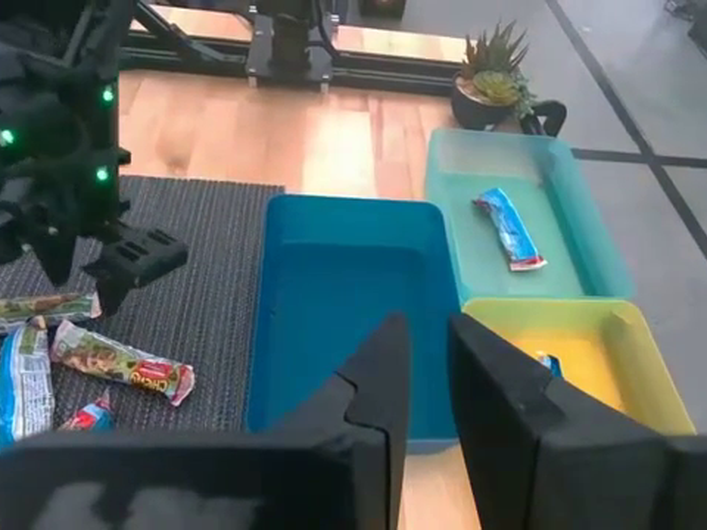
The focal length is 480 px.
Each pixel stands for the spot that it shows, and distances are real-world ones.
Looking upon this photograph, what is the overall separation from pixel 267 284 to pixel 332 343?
3.48 inches

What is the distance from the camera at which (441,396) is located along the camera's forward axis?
458 millimetres

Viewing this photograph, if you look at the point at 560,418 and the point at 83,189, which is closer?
the point at 560,418

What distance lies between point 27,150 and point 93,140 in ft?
0.176

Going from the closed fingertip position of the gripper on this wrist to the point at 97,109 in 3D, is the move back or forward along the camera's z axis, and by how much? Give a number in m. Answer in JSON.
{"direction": "forward", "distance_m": 0.210}

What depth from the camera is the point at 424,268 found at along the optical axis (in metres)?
0.544

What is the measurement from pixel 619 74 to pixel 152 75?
270.8 cm

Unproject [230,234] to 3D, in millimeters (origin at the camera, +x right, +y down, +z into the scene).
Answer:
(-138, -34, 548)

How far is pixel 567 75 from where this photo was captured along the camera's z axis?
2503 mm

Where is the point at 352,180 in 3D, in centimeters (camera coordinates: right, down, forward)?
(0.0, -11.1, 62.3)

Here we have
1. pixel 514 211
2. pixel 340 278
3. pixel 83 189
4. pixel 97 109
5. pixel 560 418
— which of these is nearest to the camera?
pixel 560 418

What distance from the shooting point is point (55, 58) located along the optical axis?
0.287 metres

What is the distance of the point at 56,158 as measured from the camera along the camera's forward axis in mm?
312

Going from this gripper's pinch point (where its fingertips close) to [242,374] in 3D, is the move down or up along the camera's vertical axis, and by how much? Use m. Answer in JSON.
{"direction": "down", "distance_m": 0.084}

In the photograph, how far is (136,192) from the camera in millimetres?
570

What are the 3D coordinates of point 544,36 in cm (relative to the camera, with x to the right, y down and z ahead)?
(112.6, -135.1, 273.6)

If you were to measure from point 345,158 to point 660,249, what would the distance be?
1.668 meters

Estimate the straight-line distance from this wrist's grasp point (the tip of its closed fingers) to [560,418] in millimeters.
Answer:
49

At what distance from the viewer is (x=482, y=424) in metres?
0.081

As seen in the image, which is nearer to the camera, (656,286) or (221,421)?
(221,421)

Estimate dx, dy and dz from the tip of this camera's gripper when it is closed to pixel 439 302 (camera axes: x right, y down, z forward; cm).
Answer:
(7.3, 2.1, 38.0)

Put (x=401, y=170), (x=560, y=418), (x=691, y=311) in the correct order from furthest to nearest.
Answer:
1. (x=691, y=311)
2. (x=401, y=170)
3. (x=560, y=418)

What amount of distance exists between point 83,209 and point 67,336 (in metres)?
0.136

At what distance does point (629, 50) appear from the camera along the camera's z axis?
276.2cm

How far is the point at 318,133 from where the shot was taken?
67.0 centimetres

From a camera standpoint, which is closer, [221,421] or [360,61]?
[221,421]

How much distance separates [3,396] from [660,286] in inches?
74.88
